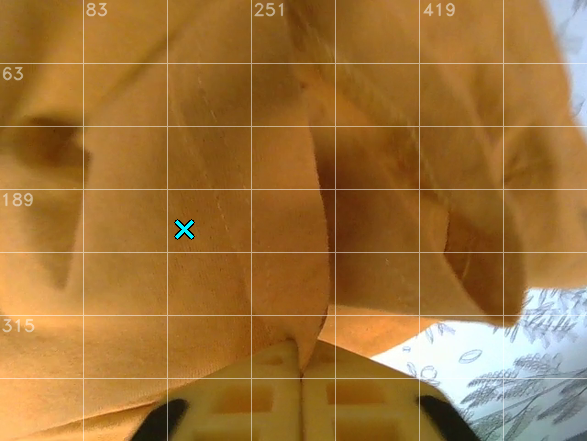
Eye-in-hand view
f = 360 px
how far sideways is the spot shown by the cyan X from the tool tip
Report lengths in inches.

1.3 inches left to line up with the spot shown by the cyan X.

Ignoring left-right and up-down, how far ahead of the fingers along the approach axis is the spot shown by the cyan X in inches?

0.9 inches or so.

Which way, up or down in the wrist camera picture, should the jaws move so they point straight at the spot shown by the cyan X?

Nudge it up.

